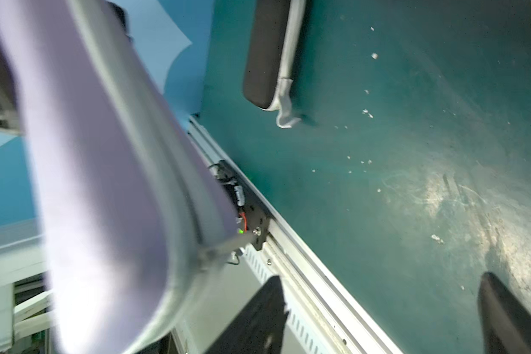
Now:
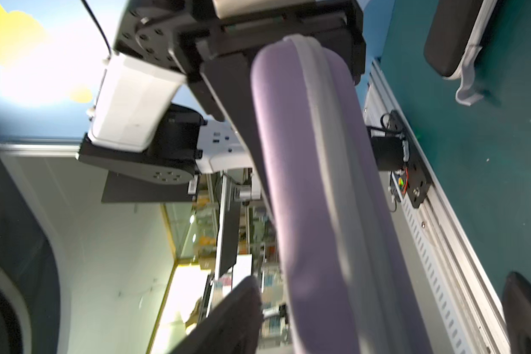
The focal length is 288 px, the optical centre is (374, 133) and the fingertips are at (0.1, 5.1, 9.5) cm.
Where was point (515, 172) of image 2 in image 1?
[334, 170]
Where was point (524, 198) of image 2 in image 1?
[343, 188]
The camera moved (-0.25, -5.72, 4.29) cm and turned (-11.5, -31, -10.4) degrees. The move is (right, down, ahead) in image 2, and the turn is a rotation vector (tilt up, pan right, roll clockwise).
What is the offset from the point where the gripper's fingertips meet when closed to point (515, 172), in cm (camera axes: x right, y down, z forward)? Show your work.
Match in image 1: (334, 170)
Lens distortion: small
With the camera's turn undone = (334, 170) rotated by (11.5, 31, 10.4) degrees = (495, 118)
Parallax in y = 118 - 172 = -54 px
Pixels from centre = 118 - 133 = -15 px
Depth = (focal length × move down - pixels from centre × move ahead) / parallax = (288 × (-5.72) - (-15) × 4.29) / (-54) = (-1647.36 - (-64.35)) / (-54) = -1583.01 / (-54) = 29.3 cm
Right of the camera ≈ 14.5 cm
Down from the camera ≈ 3.7 cm
From the fingertips = (right, down, depth) - fingertips = (14.5, 3.7, 29.3) - (0.1, 5.1, 9.5) = (14.4, -1.4, 19.8) cm
Would the fingertips close on that exact spot? no
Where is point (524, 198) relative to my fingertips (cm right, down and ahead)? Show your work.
Match in image 1: (343, 188)
Lens distortion: small
With the camera's turn undone = (343, 188) rotated by (11.5, 31, 10.4) degrees = (501, 139)
Parallax in y = 139 - 198 = -59 px
Pixels from centre = 139 - 133 = 6 px
Depth = (focal length × move down - pixels from centre × move ahead) / parallax = (288 × (-5.72) - 6 × 4.29) / (-59) = (-1647.36 - 25.74) / (-59) = -1673.1 / (-59) = 28.4 cm
Right of the camera ≈ 14.8 cm
Down from the camera ≈ 6.0 cm
From the fingertips = (right, down, depth) - fingertips = (14.8, 6.0, 28.4) - (0.1, 5.1, 9.5) = (14.7, 0.9, 18.9) cm
Would the fingertips close on that exact spot? no
